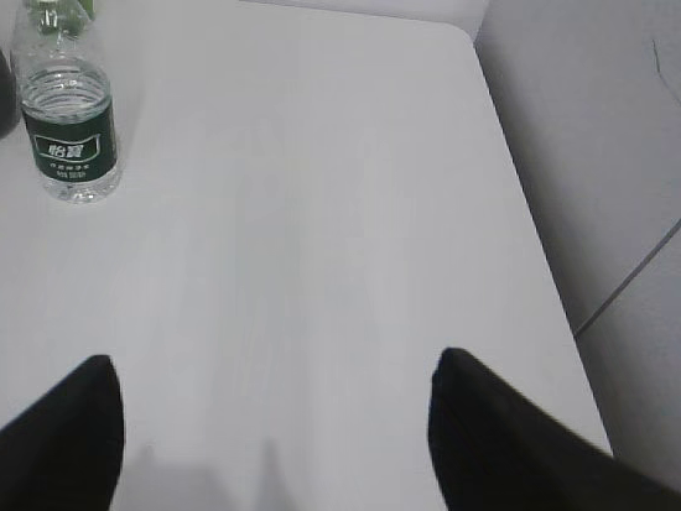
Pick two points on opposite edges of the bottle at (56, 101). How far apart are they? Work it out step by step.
True size ≈ 5.2 cm
Edge pixels: (23, 109), (110, 89)
Size in pixels = √((110 − 23)² + (109 − 89)²) = 89 px
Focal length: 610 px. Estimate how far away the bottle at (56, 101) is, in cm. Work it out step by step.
Distance = focal length × true size / size in pixels = 610 × 5.2 / 89 = 35.6 cm
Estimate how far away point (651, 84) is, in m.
0.39
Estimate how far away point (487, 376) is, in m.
0.11
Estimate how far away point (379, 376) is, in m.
0.36
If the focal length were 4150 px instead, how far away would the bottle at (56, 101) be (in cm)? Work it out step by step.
Distance = focal length × true size / size in pixels = 4150 × 5.2 / 89 = 242.5 cm
